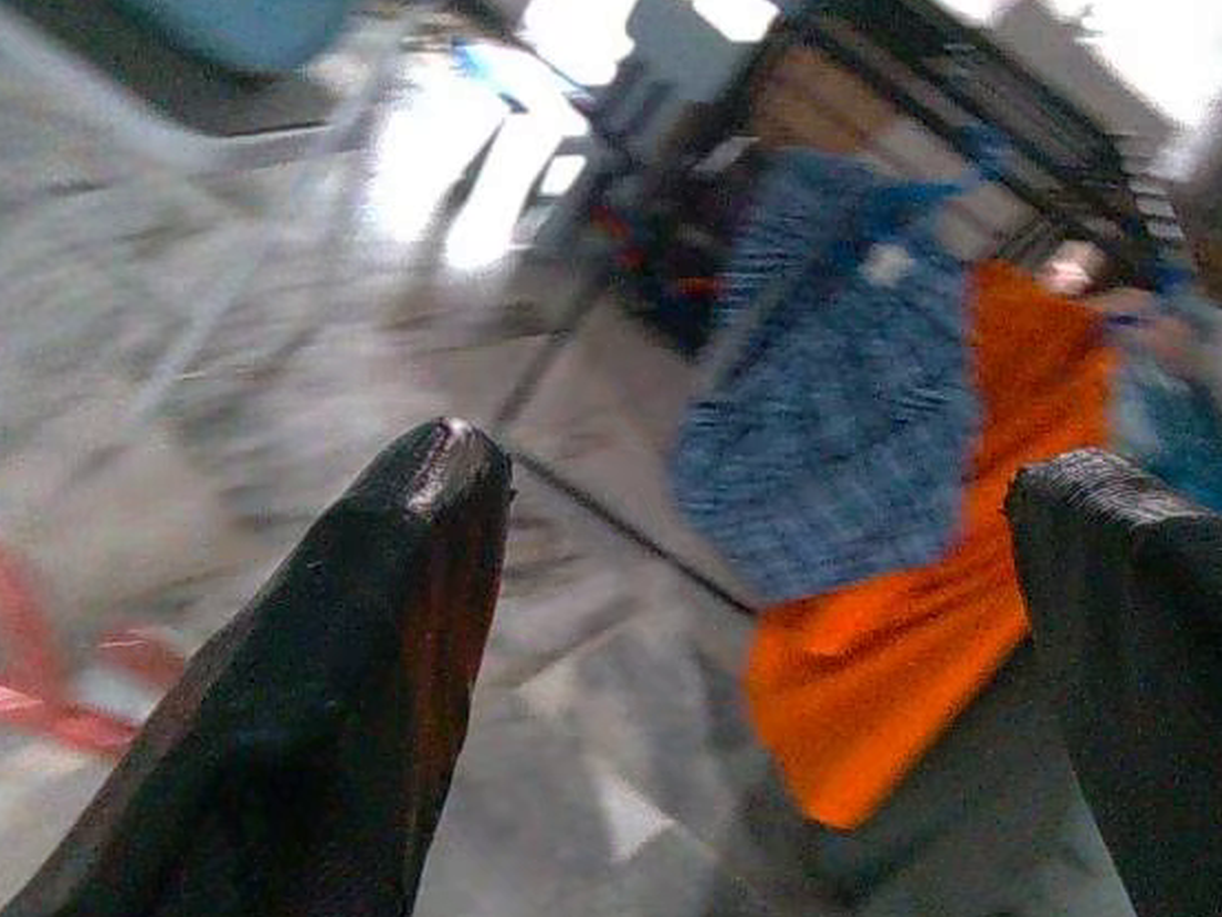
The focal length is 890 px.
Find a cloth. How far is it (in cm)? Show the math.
Location: (862, 672)
Endpoints: (792, 787), (1088, 310)
Apparent size = √((1088 − 792)² + (787 − 310)²) = 561 px
Physical size ≈ 55.3 cm
Distance = focal length × physical size ÷ apparent size = 890 × 55.3 ÷ 561 = 87.7 cm
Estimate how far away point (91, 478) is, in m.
0.958
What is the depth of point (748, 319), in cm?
90.4
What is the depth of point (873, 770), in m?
0.858
